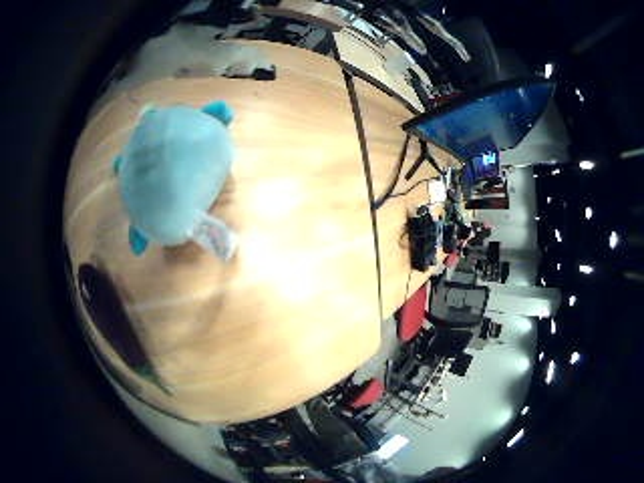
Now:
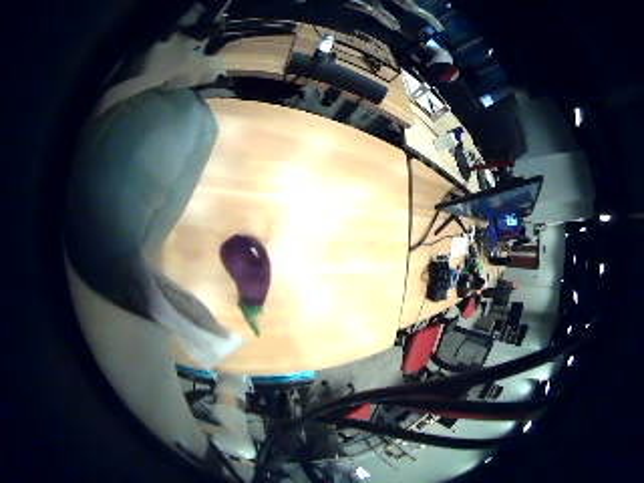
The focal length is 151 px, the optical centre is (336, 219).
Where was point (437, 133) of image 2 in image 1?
[385, 57]
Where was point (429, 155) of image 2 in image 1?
[376, 76]
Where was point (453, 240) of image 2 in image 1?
[430, 185]
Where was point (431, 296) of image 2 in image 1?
[417, 265]
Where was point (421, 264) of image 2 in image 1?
[397, 224]
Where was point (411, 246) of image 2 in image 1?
[375, 202]
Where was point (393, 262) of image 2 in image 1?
[346, 238]
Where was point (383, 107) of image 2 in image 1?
[286, 5]
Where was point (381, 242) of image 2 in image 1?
[309, 206]
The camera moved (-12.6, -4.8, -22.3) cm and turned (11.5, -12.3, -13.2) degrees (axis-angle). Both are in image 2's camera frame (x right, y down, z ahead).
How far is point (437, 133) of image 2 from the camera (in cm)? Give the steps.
In image 1: (385, 57)
Lens distortion: too large to triangulate
Depth ~ 75.6 cm
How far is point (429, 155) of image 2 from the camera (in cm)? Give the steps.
In image 1: (376, 76)
Lens distortion: too large to triangulate
Depth ~ 67.2 cm
